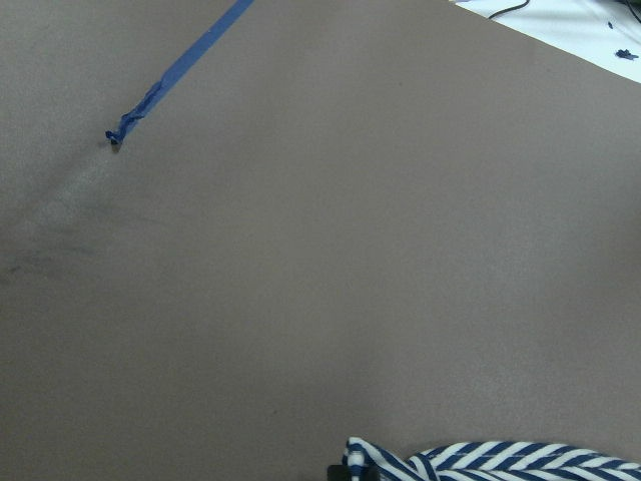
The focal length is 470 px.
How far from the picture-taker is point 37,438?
16.8 centimetres

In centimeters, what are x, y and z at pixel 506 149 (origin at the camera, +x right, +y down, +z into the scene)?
(11.7, -5.9, 29.3)

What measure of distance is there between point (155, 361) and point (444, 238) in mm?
154

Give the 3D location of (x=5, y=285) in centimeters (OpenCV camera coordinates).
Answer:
(-13.1, 1.7, 19.3)

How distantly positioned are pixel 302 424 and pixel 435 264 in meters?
0.104

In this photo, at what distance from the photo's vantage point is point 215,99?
0.268 meters

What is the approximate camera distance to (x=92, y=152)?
0.769 feet

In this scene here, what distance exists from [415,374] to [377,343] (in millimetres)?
21

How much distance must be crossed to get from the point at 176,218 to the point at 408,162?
0.439 feet

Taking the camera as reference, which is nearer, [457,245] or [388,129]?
[457,245]

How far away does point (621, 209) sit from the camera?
285mm

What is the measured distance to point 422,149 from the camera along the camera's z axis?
0.917 ft

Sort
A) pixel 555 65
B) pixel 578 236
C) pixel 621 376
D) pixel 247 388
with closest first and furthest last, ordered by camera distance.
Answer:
pixel 247 388, pixel 621 376, pixel 578 236, pixel 555 65

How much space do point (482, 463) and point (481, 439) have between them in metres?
0.011

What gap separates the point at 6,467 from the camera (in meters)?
0.161

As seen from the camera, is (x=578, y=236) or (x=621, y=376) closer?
(x=621, y=376)

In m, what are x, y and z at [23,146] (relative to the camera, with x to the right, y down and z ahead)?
(-0.146, -0.048, 0.229)

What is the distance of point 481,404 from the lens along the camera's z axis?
20.5cm

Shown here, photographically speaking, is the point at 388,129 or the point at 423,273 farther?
the point at 388,129

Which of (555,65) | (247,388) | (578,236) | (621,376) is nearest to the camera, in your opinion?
(247,388)

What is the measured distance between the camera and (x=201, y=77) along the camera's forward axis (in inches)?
10.85

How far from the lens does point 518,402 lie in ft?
0.685

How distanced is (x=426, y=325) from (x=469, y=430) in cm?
4.8
